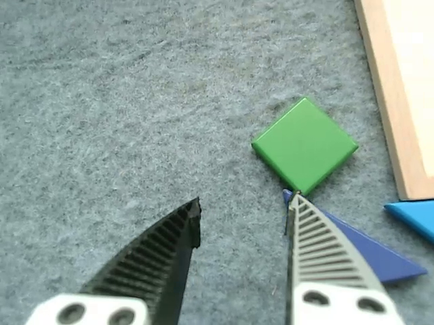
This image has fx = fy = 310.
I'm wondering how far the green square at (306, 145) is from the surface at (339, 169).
2.1 centimetres

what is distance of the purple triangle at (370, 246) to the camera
12.8 centimetres

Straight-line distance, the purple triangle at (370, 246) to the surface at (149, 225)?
10.2 centimetres

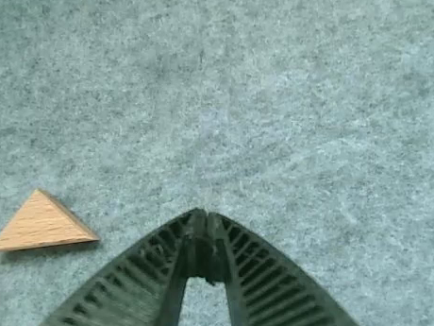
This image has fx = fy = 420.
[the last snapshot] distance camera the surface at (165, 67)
19.9 centimetres

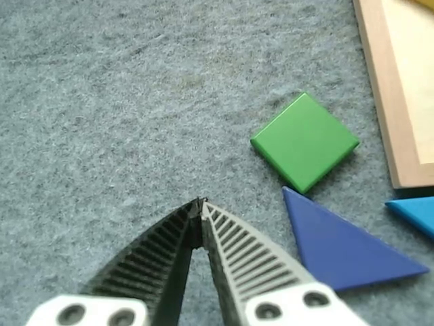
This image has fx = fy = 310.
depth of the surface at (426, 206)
12.6 centimetres

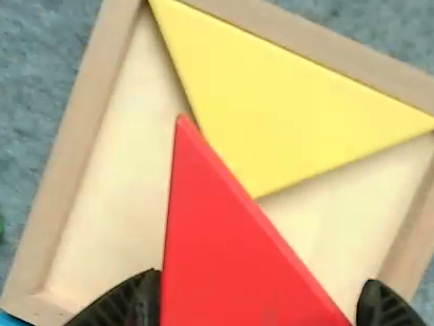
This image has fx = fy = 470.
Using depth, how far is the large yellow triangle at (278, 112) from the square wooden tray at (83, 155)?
6.1 centimetres

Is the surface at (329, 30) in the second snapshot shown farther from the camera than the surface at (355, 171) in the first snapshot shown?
yes

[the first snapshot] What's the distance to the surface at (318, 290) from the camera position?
7.4 centimetres

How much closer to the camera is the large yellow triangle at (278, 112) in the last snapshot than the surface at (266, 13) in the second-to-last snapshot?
2.2 centimetres

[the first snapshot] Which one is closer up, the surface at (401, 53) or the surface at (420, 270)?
the surface at (420, 270)

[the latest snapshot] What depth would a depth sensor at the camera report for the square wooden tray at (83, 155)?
14.7 centimetres

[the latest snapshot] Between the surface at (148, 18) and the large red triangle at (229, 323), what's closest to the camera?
the large red triangle at (229, 323)

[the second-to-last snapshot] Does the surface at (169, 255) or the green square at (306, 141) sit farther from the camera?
the green square at (306, 141)

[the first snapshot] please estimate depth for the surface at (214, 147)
15.9 centimetres

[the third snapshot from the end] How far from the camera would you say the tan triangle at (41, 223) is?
18.4 centimetres

